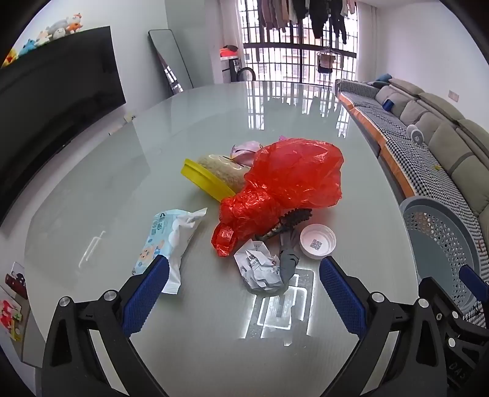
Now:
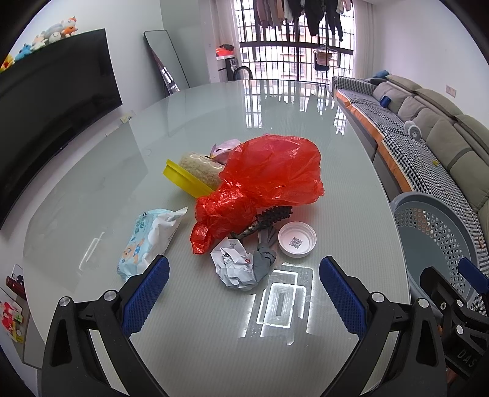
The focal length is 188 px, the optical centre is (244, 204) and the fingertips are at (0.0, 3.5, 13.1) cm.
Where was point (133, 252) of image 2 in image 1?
[152, 255]
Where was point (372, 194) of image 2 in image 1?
[383, 197]
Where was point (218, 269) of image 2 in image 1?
[243, 272]
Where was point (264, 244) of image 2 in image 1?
[287, 246]
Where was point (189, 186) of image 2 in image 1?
[211, 186]
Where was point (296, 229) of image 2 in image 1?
[316, 231]
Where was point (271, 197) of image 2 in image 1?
[300, 199]
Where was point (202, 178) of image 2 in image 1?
[223, 179]
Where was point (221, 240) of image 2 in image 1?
[244, 242]
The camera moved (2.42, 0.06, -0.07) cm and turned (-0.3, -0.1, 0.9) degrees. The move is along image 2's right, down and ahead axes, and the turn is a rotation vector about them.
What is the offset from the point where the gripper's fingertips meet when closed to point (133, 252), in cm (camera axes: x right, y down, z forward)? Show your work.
Match in image 1: (152, 255)
Lens distortion: too large to triangulate
Estimated depth: about 15.7 cm
Right of the camera: about -10.9 cm
Down from the camera: about 4.8 cm
From the fingertips = (right, down, depth) - fingertips = (-10.9, 4.8, 15.7) - (0.0, 3.5, 13.1) = (-10.9, 1.3, 2.6) cm
If I closed now, would that point be between the fingertips? no
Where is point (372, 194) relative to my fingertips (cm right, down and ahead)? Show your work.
Match in image 1: (383, 197)
Lens distortion: too large to triangulate
Estimated depth: about 23.5 cm
Right of the camera: about 19.2 cm
Down from the camera: about -1.5 cm
From the fingertips = (right, down, depth) - fingertips = (19.2, -1.5, 23.5) - (0.0, 3.5, 13.1) = (19.2, -5.0, 10.4) cm
If I closed now, would that point be between the fingertips? no
